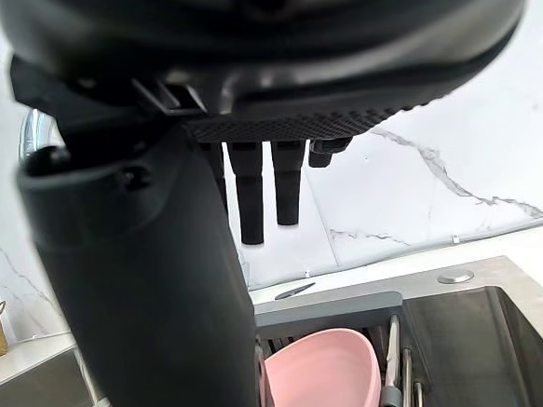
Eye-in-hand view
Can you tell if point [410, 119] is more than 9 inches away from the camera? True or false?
True.

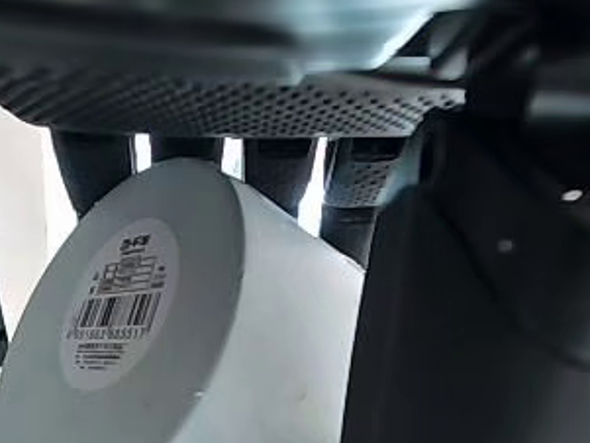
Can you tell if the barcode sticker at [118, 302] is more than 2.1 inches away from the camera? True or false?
True.

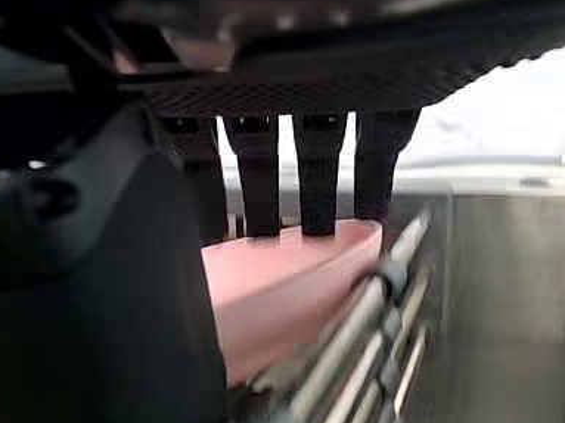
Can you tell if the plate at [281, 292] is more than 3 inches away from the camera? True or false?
True.

